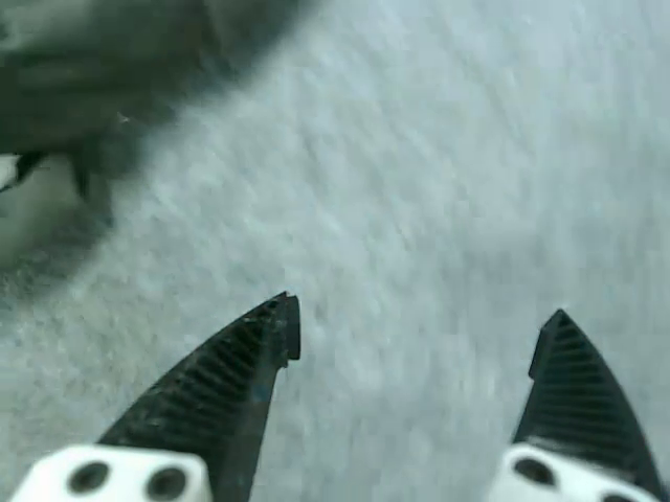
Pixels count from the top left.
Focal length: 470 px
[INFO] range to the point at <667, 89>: 183 mm.
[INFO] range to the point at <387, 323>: 213 mm.
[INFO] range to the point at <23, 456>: 231 mm.
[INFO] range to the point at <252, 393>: 99 mm.
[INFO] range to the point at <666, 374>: 223 mm.
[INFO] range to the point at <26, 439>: 228 mm.
